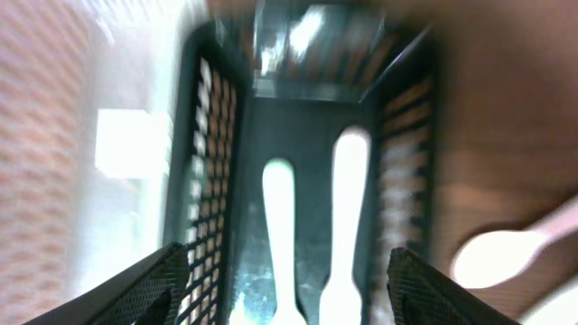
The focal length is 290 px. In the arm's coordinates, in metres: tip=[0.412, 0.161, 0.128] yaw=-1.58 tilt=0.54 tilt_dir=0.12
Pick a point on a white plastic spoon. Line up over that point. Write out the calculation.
White plastic spoon: at (498, 253)
Spot straight below the gripper: (299, 225)
Offset right in the image: about 0.146 m
Offset up in the image: about -0.019 m
Image right, in the arm's axes = (cos(yaw), sin(yaw)) = (cos(-1.58), sin(-1.58)) = (-0.009, -1.000)
Image up, in the arm's axes = (-sin(yaw), cos(yaw)) = (1.000, -0.009)
Move = offset right * image right + offset up * image up = 0.146 * (-0.009, -1.000) + (-0.019) * (1.000, -0.009) = (-0.020, -0.146) m
Target = tip + move = (0.412, 0.161) + (-0.020, -0.146) = (0.392, 0.015) m
Length of the move = sqrt((-0.020)^2 + (-0.146)^2) = 0.147 m
Lined up to begin with (within 0.02 m)? 0.147 >= 0.02, so no
